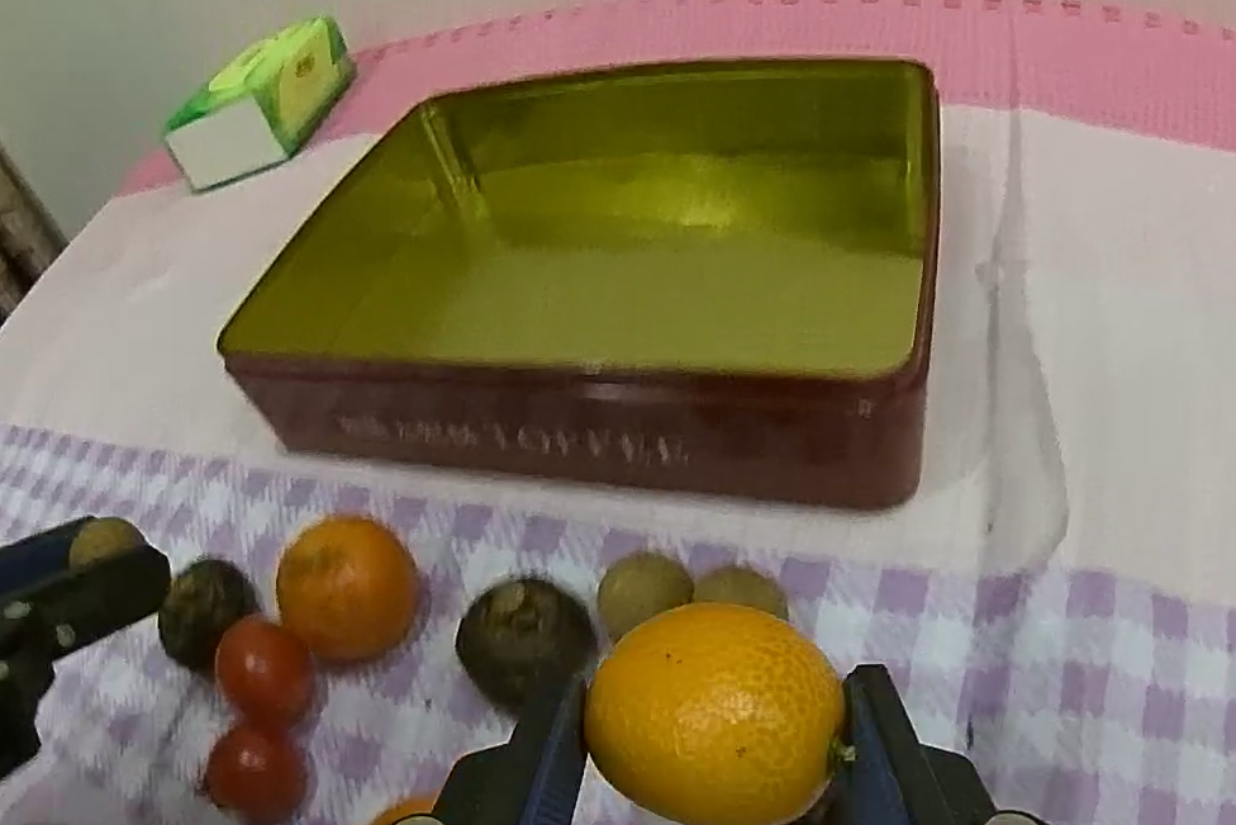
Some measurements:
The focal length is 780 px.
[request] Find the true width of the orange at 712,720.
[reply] 3.6 cm
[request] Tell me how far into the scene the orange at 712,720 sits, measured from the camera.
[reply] 10.0 cm
